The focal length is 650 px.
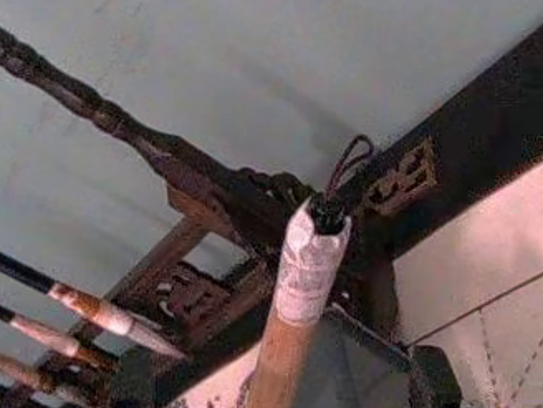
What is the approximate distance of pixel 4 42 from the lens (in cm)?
24.2

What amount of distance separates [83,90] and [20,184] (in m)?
0.232

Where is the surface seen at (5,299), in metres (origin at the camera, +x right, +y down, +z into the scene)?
(-0.227, 0.081, 0.555)

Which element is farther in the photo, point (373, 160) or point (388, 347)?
point (373, 160)

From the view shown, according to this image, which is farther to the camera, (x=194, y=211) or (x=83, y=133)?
(x=83, y=133)

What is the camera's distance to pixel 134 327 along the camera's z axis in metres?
0.335

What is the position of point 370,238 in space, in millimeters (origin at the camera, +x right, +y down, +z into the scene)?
(50, 17, 339)

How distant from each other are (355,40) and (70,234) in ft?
0.877

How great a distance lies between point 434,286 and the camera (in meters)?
0.305

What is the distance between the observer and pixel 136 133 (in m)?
0.267

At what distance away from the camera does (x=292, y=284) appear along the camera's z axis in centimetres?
16.3

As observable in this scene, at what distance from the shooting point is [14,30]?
1.208 feet

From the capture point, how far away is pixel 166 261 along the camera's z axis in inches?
12.39

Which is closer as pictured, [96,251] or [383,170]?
[383,170]

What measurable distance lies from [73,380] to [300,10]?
25.1 centimetres

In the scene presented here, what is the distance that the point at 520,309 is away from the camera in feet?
0.845

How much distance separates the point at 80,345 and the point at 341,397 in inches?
7.30
